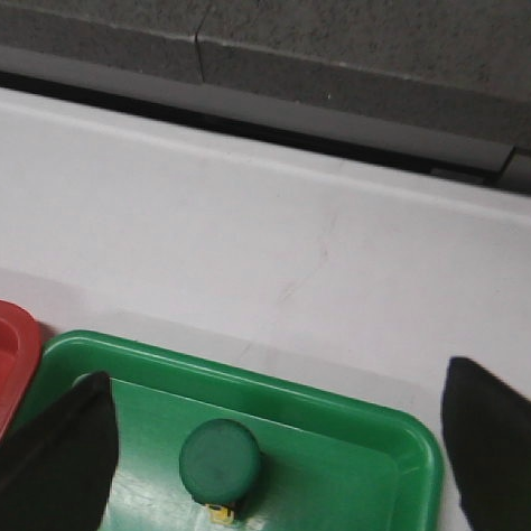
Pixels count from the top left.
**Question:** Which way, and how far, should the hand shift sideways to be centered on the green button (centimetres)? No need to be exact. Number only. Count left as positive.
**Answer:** 3

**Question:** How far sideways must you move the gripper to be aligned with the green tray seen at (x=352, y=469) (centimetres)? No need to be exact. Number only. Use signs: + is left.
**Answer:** -4

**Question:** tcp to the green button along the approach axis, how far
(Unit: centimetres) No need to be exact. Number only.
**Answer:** 11

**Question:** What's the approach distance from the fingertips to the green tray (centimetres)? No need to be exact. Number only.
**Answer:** 17

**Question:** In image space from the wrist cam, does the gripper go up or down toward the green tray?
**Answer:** down

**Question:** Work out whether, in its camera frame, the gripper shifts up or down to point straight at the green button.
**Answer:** down

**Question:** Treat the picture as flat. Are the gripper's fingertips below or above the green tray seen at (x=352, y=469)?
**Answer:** above

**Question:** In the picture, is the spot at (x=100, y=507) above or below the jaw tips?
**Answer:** below

